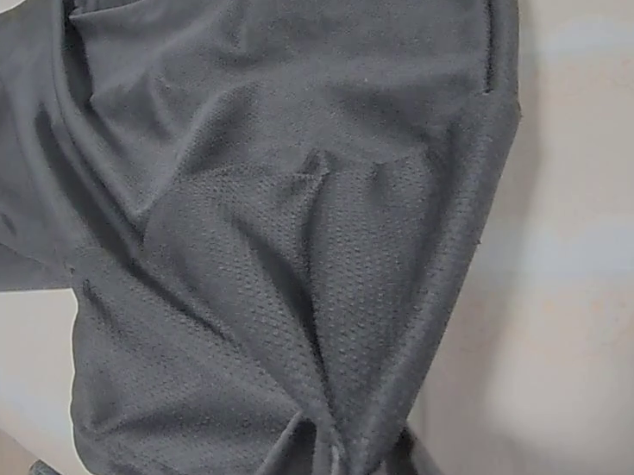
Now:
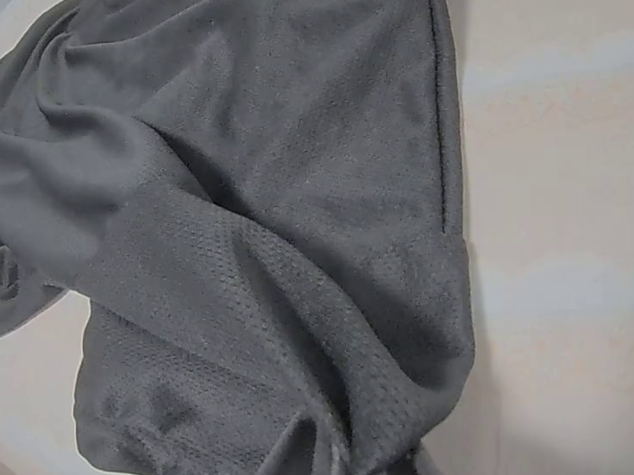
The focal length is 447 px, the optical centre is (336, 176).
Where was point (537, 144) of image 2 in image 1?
[586, 108]
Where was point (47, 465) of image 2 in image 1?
[45, 432]
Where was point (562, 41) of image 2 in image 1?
[608, 12]
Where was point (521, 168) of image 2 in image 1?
[570, 131]
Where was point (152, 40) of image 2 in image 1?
out of view
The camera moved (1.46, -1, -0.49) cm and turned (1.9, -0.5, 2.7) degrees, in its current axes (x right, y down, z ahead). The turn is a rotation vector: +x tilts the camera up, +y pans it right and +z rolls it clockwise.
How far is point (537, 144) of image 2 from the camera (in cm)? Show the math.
In image 1: (586, 108)
Lens distortion: too large to triangulate
Estimated depth ≈ 12.8 cm
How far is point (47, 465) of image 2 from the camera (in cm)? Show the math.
In image 1: (45, 432)
Lens distortion: too large to triangulate
Estimated depth ≈ 15.5 cm
